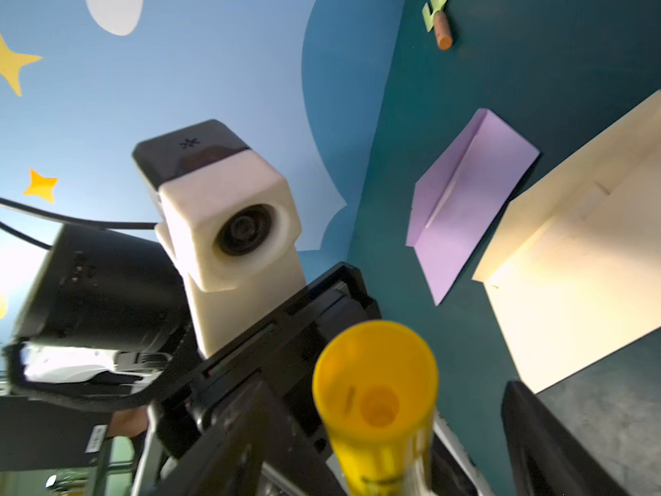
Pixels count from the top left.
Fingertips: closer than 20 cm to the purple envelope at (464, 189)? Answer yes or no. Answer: No
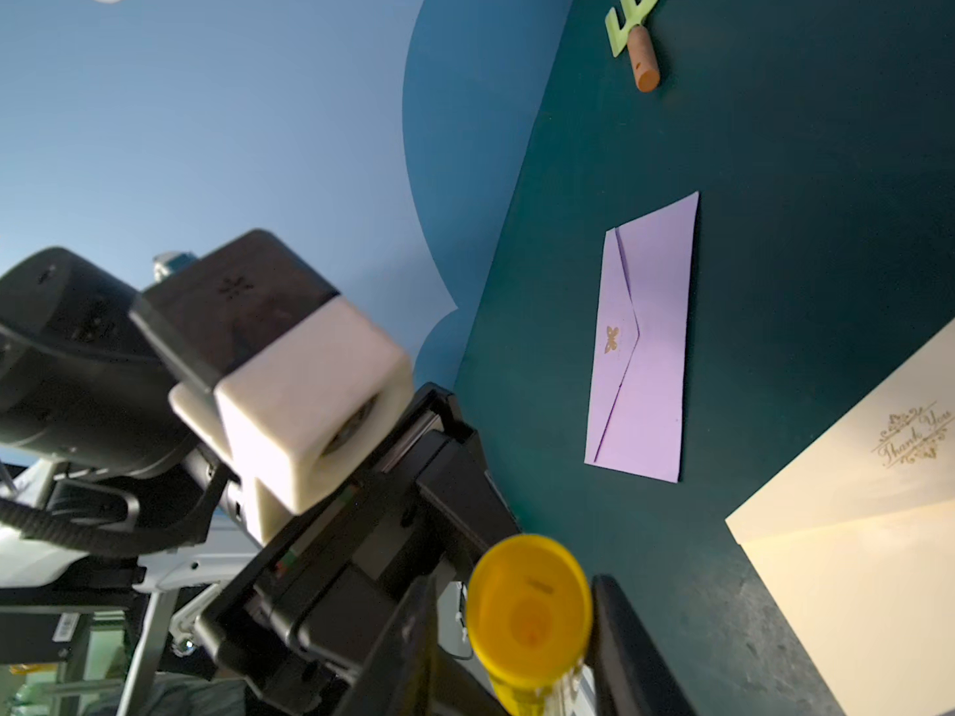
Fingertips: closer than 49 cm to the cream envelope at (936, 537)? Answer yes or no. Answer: Yes
